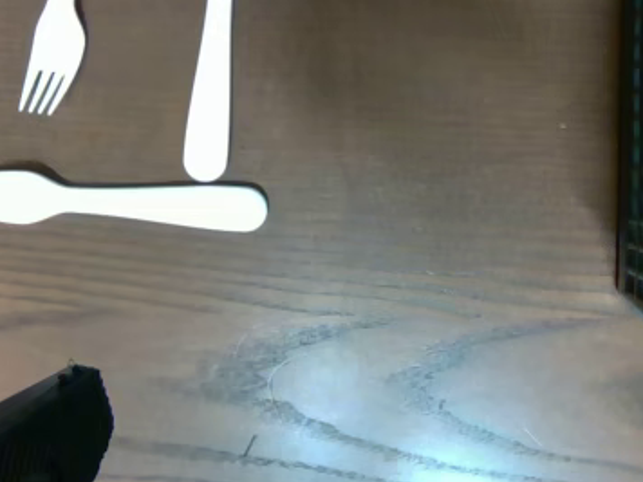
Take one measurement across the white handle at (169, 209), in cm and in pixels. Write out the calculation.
Real size ≈ 10.4 cm
Endpoints: (64, 209), (266, 209)
Size in pixels = 266 − 64 = 202 px
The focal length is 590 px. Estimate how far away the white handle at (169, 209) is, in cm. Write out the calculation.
Distance = focal length × real size ÷ size in pixels = 590 × 10.4 ÷ 202 = 30.4 cm
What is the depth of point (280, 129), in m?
0.300
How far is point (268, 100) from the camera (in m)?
0.300
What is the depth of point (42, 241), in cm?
30.1
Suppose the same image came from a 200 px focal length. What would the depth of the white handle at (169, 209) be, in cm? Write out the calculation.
Distance = focal length × real size ÷ size in pixels = 200 × 10.4 ÷ 202 = 10.3 cm
